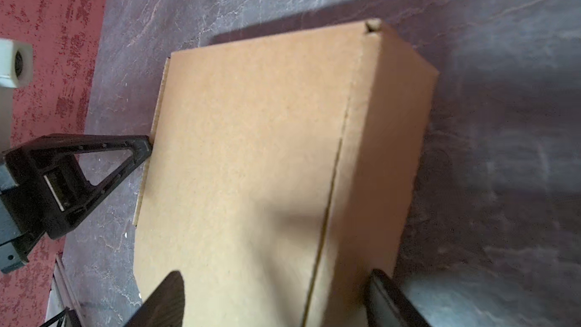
how much further forward from the gripper tips to the lid @ (252,164)
1) 12 cm 2) 7 cm 3) 4 cm
Answer: 3)
Vertical offset of the lid @ (252,164) w.r.t. gripper axis, gripper frame. A rough figure will do.
Answer: up 2 cm
